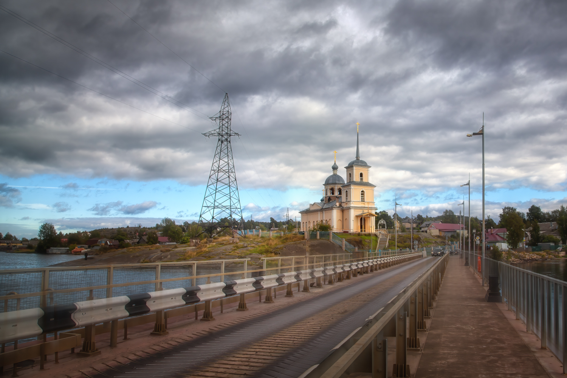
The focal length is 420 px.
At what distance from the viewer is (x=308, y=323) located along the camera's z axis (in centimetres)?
1055

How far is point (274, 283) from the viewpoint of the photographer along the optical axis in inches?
600

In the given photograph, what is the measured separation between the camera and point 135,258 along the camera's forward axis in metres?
65.4

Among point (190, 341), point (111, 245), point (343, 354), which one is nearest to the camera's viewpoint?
point (343, 354)

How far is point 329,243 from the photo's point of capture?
2709 inches

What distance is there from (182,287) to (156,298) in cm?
164

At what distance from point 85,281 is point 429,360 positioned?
20.8ft

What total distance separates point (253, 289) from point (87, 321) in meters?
6.90

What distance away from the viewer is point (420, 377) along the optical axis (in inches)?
239

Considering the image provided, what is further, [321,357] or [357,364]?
[321,357]

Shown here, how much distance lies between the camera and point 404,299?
18.4 ft

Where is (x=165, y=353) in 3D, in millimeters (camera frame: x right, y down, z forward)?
(-2122, 2973, 7551)

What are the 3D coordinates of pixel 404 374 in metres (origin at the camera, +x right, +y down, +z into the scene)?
(1.60, 2.46, 5.55)

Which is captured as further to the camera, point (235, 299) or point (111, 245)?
point (111, 245)

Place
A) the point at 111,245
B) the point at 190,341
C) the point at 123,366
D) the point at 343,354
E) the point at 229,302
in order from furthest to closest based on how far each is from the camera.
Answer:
the point at 111,245, the point at 229,302, the point at 190,341, the point at 123,366, the point at 343,354

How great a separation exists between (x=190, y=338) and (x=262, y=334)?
5.11ft

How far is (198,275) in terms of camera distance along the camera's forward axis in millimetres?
11156

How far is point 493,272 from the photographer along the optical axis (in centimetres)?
1908

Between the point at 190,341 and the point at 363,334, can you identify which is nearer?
the point at 363,334

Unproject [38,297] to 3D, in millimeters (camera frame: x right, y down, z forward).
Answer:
(-3912, 1734, 6688)

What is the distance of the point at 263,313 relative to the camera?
12.4m

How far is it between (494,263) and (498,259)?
3638 cm

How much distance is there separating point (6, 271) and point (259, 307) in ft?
28.0
